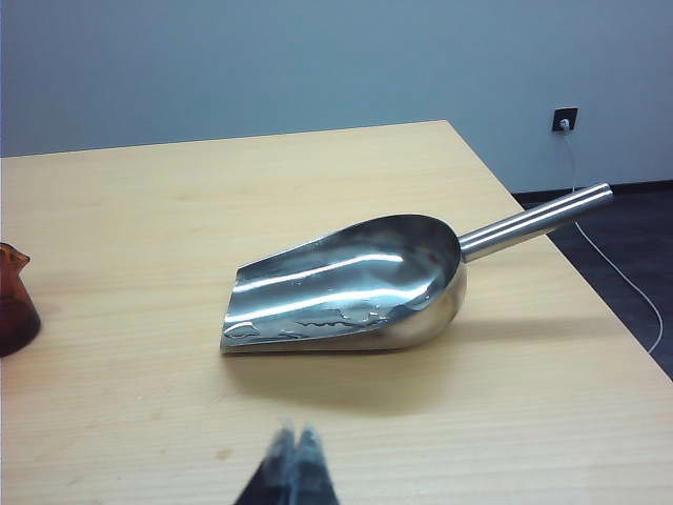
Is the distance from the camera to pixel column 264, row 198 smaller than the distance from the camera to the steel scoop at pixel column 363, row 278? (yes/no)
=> no
